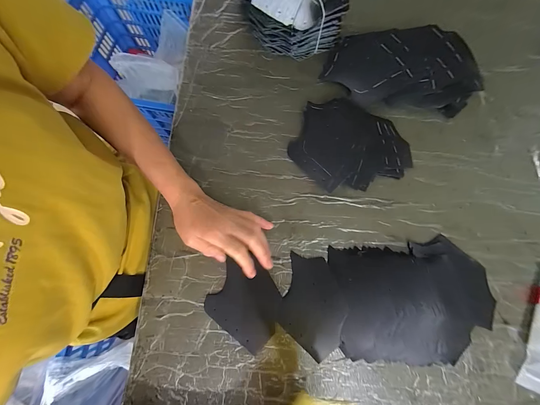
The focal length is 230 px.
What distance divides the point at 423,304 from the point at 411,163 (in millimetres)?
217

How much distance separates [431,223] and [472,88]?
22.8 cm

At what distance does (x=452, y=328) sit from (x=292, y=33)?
49.3cm

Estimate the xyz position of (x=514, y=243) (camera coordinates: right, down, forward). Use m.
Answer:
(0.380, 0.064, 0.356)

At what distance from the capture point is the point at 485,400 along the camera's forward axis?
314 millimetres

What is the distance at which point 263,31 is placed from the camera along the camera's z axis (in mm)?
380

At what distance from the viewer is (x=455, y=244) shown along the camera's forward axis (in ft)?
1.176

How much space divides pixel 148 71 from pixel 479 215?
0.838 m

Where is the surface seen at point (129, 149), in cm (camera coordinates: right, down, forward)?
(-18.7, -7.1, 30.5)

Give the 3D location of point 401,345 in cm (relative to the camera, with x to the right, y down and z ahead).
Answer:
(17.5, 19.1, 30.7)

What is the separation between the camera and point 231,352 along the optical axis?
322 millimetres

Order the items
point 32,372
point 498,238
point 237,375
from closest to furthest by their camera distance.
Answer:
point 237,375 → point 498,238 → point 32,372

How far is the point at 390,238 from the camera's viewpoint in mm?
360

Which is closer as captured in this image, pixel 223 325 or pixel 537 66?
pixel 223 325

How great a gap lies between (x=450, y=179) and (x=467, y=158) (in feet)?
0.159

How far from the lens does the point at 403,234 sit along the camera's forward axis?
14.21 inches

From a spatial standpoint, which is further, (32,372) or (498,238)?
(32,372)

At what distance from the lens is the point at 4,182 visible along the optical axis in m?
0.153

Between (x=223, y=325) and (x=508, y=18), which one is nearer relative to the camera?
(x=223, y=325)

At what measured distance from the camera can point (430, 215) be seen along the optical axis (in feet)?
1.204

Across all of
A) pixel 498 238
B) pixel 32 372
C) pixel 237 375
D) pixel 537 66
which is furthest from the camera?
pixel 32 372

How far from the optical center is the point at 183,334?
1.061 feet

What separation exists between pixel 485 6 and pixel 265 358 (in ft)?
2.397
